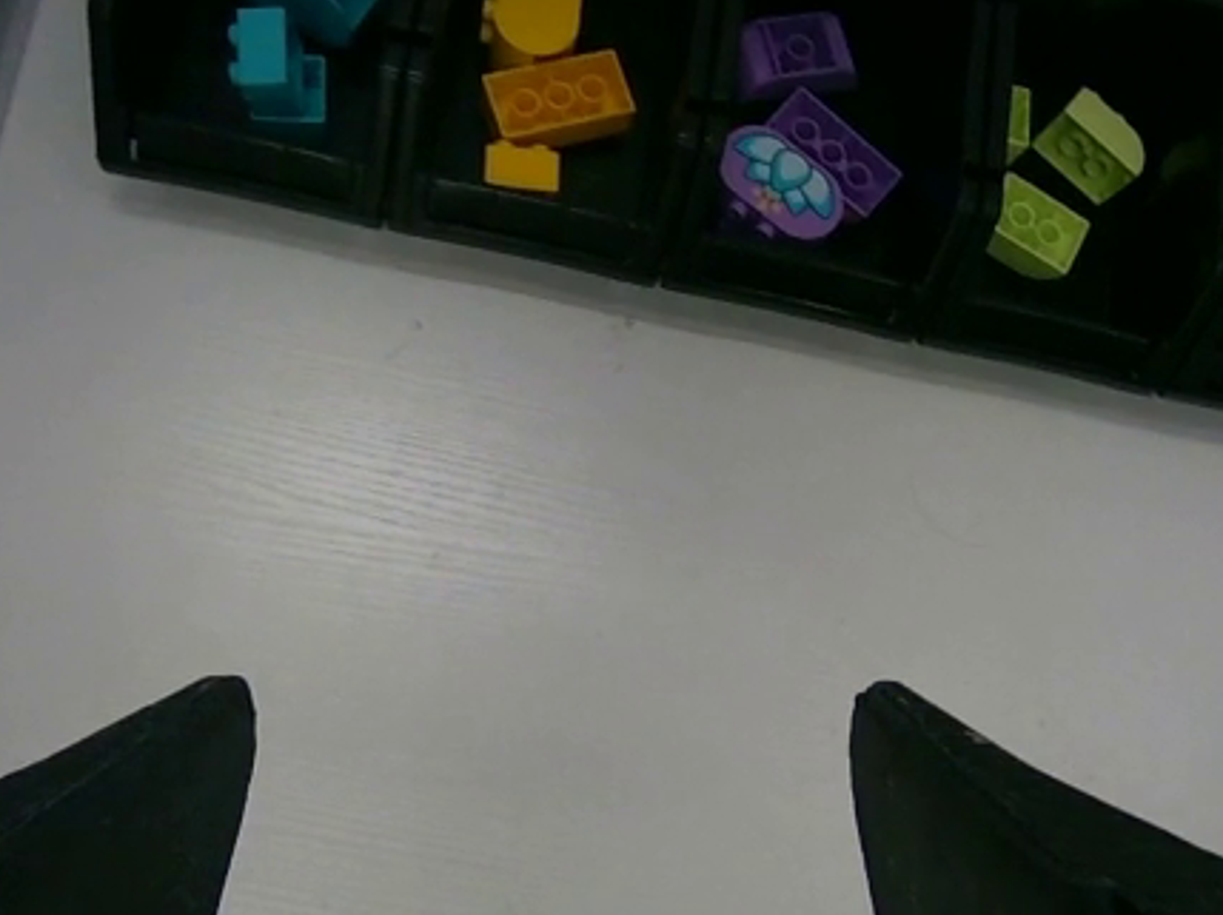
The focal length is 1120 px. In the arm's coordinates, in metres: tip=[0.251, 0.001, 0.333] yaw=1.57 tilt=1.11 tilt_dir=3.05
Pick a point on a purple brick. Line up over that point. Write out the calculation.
Purple brick: at (802, 121)
Where the gripper would land: (431, 783)
Error right in the picture ≈ 0.158 m
Error up in the picture ≈ 0.301 m
Picture right, in the arm's axes = (cos(yaw), sin(yaw)) = (cos(1.57), sin(1.57)) = (0.001, 1.000)
Picture up, in the arm's axes = (-sin(yaw), cos(yaw)) = (-1.000, 0.001)
Move = error right × picture right + error up × picture up = 0.158 × (0.001, 1.000) + 0.301 × (-1.000, 0.001) = (-0.301, 0.158) m
New position = tip + move = (0.251, 0.001) + (-0.301, 0.158) = (-0.050, 0.159) m
Distance to move = √((-0.301)² + 0.158²) = 0.340 m
Lined up already (within 0.02 m)? 0.340 ≥ 0.02, so no
